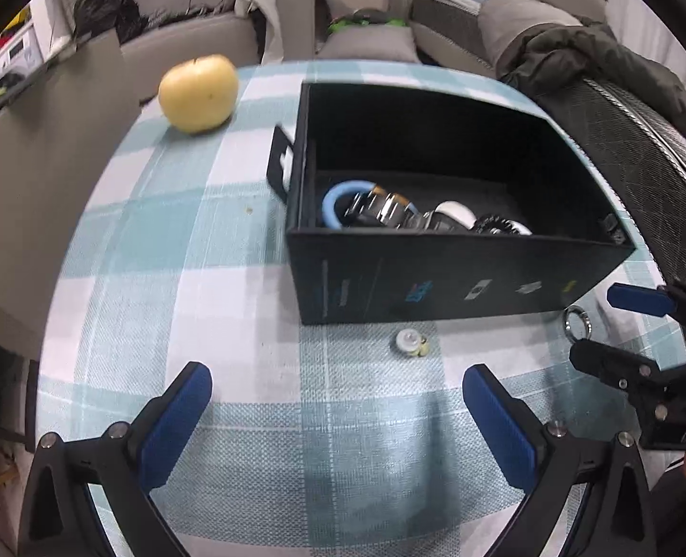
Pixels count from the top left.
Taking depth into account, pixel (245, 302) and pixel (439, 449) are 122 millimeters apart.
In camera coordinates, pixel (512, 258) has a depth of 99 millimeters.
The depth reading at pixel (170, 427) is 72 millimeters.
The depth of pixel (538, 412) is 123 millimeters.
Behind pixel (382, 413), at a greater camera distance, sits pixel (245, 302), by 24 millimeters.
